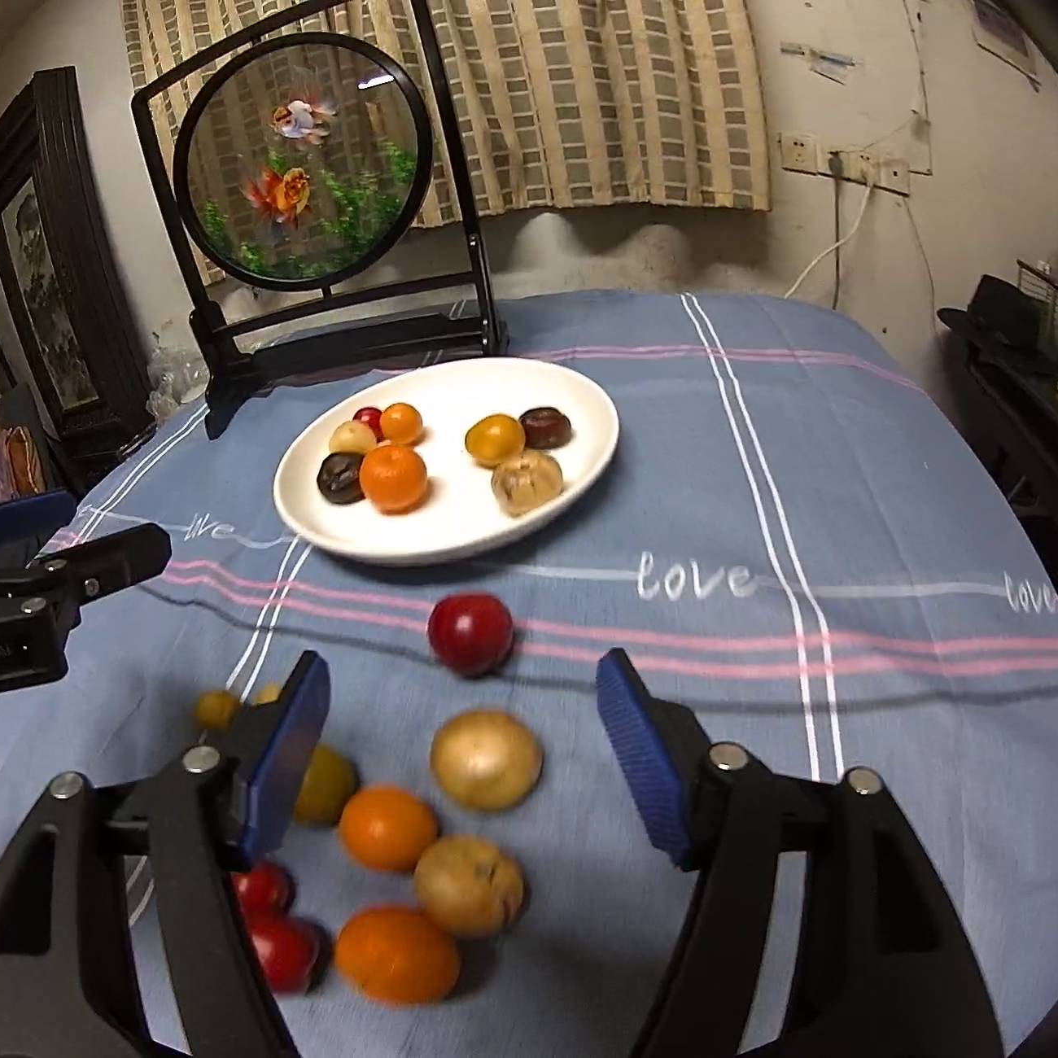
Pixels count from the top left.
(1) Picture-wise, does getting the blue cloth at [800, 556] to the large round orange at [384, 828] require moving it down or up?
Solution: down
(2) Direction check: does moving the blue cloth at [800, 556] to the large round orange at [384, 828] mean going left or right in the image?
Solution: left
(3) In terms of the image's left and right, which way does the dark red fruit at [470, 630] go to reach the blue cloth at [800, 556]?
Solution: right
